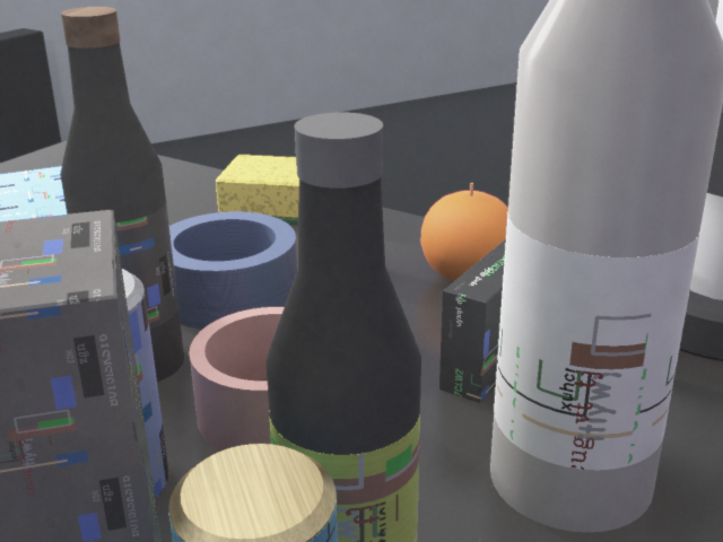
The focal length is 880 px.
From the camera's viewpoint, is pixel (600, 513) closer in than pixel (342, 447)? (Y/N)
N
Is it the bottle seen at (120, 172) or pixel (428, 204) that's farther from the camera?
The more distant is pixel (428, 204).
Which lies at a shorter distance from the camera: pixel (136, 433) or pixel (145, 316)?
Pixel (136, 433) is closest.
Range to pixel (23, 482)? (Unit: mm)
280 mm.
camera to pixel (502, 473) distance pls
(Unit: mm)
Depth: 467 mm.
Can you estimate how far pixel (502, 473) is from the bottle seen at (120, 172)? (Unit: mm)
273 mm
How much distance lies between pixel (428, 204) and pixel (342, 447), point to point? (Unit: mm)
About 2591 mm, straight-line.
